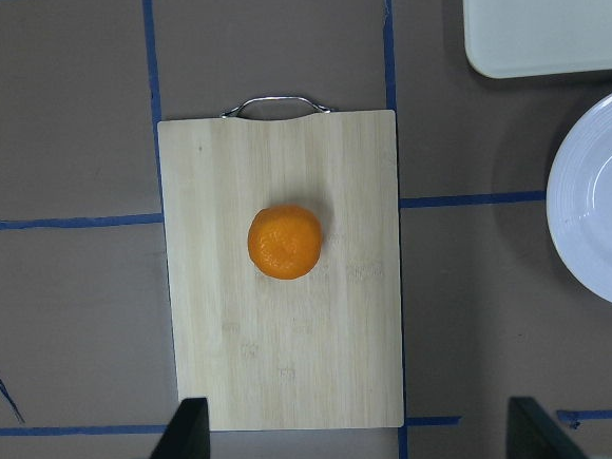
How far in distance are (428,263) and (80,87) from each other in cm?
40.2

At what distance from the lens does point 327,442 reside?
0.533 meters

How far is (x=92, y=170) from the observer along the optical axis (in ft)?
1.695

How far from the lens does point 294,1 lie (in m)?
0.483

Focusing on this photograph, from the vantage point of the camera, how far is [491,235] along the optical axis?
0.496 meters

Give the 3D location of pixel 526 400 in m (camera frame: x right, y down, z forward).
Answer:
(0.063, 0.049, 0.138)

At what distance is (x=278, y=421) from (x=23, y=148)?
39.5 centimetres

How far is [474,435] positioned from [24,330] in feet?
1.654

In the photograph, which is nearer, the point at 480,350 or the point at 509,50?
the point at 509,50

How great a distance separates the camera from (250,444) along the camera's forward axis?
0.540m

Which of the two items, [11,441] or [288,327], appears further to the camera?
[11,441]

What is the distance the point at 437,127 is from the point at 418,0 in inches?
4.86

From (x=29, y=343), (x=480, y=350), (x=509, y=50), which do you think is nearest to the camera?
(x=509, y=50)

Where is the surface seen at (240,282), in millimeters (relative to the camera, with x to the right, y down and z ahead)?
(-68, 55, 509)

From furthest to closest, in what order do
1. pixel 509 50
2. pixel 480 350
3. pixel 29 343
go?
pixel 29 343 > pixel 480 350 > pixel 509 50

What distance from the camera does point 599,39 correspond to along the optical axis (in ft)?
1.534

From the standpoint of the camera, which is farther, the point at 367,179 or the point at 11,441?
the point at 11,441

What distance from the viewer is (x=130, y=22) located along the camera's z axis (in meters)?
0.497

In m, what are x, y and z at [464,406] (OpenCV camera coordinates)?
(0.170, 0.190, 0.518)

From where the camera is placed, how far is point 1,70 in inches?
20.14

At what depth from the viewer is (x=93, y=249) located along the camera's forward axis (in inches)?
20.73

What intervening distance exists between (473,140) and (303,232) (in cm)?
19.8

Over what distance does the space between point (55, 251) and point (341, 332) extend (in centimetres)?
31.8
